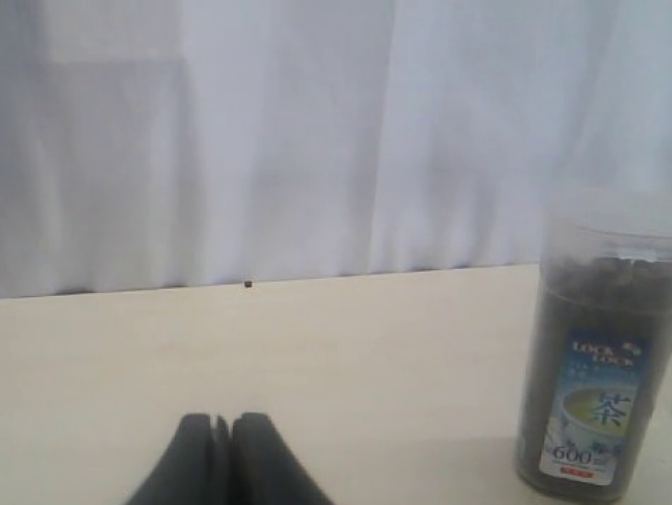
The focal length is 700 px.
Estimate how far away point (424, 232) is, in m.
0.694
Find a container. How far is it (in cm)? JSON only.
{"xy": [614, 290], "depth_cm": 34.4}
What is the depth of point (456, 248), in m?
0.709
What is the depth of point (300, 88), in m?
0.616
